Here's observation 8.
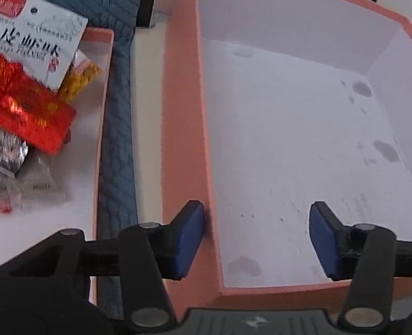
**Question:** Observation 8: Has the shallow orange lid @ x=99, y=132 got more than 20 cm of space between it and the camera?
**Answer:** Yep

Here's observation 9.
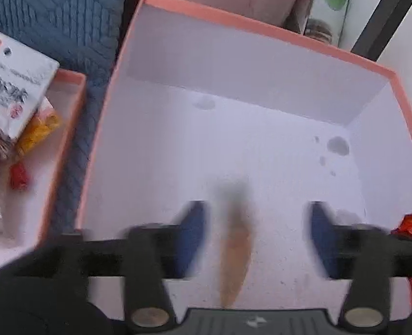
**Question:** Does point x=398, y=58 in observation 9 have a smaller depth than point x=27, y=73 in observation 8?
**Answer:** Nope

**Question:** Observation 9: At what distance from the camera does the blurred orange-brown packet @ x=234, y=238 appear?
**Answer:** 34.2 cm

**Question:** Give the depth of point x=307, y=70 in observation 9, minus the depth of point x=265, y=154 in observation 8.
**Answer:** 5.2 cm

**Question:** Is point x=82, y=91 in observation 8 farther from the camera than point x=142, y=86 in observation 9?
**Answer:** Nope

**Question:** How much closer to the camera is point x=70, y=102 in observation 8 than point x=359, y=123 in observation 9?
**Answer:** 10.4 cm

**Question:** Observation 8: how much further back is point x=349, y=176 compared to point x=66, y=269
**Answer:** 26.1 cm

